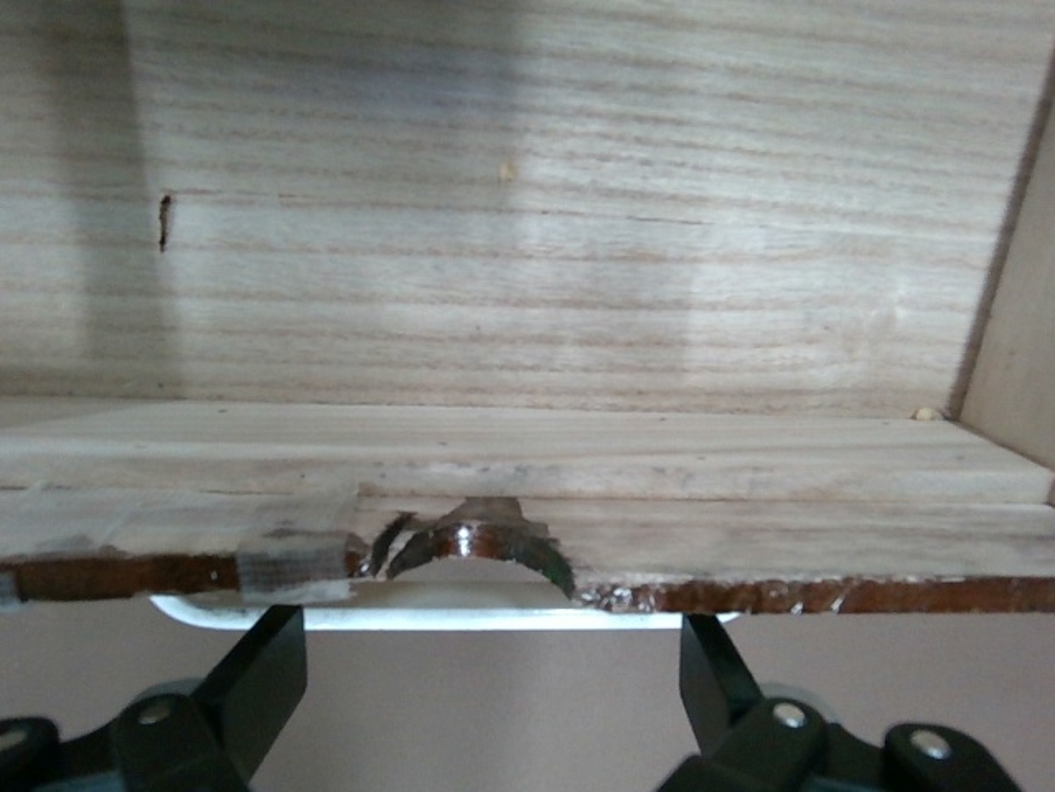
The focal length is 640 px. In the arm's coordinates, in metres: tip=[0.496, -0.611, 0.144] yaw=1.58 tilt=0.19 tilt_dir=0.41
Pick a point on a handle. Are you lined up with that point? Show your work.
Handle: pixel (414, 612)
Spot straight below the gripper: (490, 570)
Offset right in the picture ≈ -0.019 m
Offset up in the picture ≈ 0.011 m, ignoring height (the point only appears below the landing spot because of the viewpoint)
Picture right, in the arm's axes = (cos(yaw), sin(yaw)) = (cos(1.58), sin(1.58)) = (-0.009, 1.000)
Picture up, in the arm's axes = (-sin(yaw), cos(yaw)) = (-1.000, -0.009)
Move = offset right × picture right + offset up × picture up = -0.019 × (-0.009, 1.000) + 0.011 × (-1.000, -0.009) = (-0.011, -0.019) m
Goal = tip + move = (0.496, -0.611) + (-0.011, -0.019) = (0.485, -0.630) m
Distance to move = √((-0.011)² + (-0.019)²) = 0.022 m
Lined up (within 0.02 m)? 0.022 ≥ 0.02, so no
